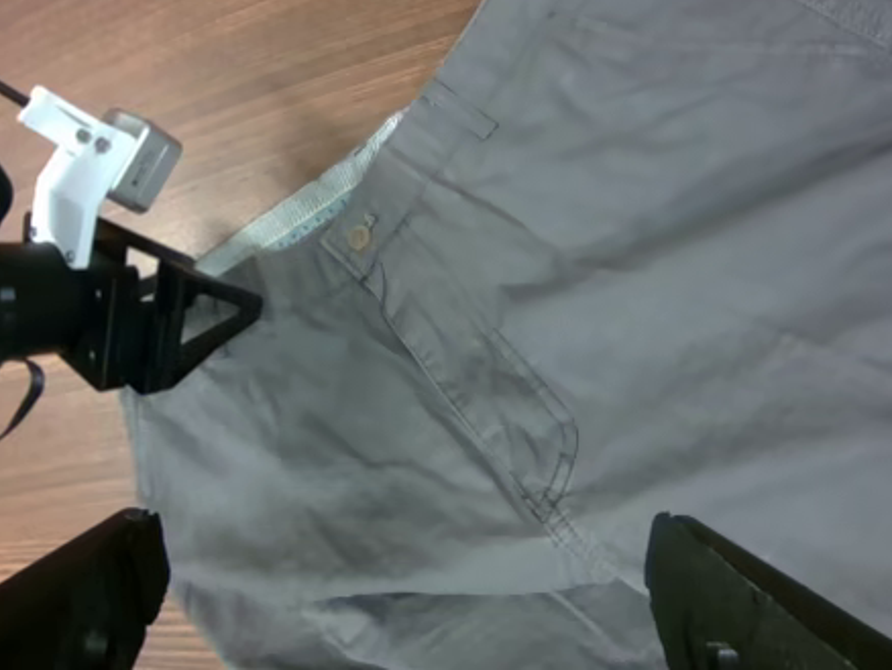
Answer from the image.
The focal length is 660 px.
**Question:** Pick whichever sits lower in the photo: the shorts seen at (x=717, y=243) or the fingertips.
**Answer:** The fingertips are lower in the photo.

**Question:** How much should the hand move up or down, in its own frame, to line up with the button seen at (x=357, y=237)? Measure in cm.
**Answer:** Move 5.8 cm down.

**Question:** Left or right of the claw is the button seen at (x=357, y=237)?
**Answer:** It's left for the button seen at (x=357, y=237).

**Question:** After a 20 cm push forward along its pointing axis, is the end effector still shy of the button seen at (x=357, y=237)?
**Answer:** Yes

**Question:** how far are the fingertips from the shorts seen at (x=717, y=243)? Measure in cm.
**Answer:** 28.4 cm away.

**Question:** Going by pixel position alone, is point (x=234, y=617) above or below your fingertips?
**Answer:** In the picture, point (x=234, y=617) is below the fingertips.

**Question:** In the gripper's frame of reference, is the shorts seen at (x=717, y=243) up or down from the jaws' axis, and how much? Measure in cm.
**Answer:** You'd move 3.7 cm down.

